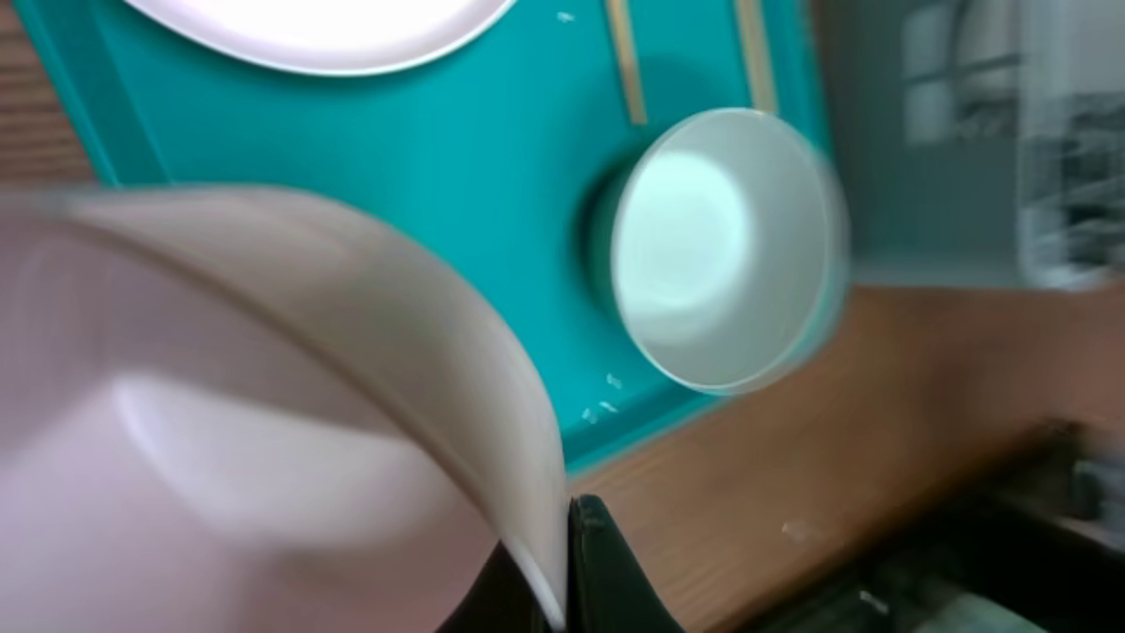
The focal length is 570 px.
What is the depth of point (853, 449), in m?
0.359
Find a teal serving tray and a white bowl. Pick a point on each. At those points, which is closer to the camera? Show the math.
Teal serving tray: at (466, 146), depth ≈ 23.9 cm
White bowl: at (721, 222), depth ≈ 28.9 cm
Compare the depths: 23.9 < 28.9
Answer: teal serving tray
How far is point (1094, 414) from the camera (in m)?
0.458
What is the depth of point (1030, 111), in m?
0.235
